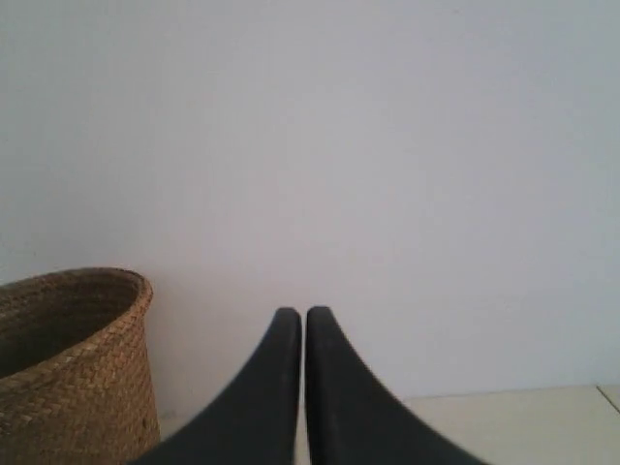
gap fingertips the wicker basket at 73,363: 373 millimetres.
